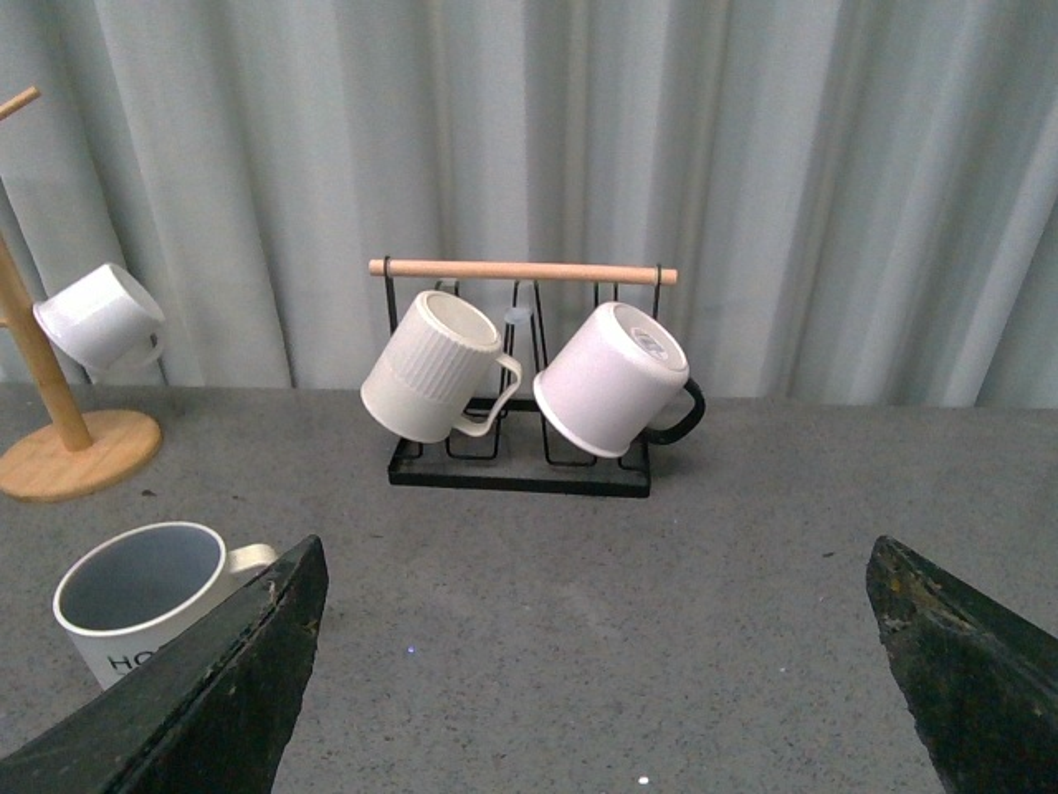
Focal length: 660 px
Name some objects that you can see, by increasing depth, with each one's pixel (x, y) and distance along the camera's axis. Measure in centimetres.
- white mug: [142, 588]; 37.8 cm
- white mug: [620, 366]; 46.5 cm
- white mug: [442, 348]; 48.3 cm
- white mug: [100, 316]; 53.2 cm
- wooden mug tree: [76, 455]; 59.4 cm
- black dish rack: [521, 452]; 60.7 cm
- gray curtain: [850, 200]; 63.1 cm

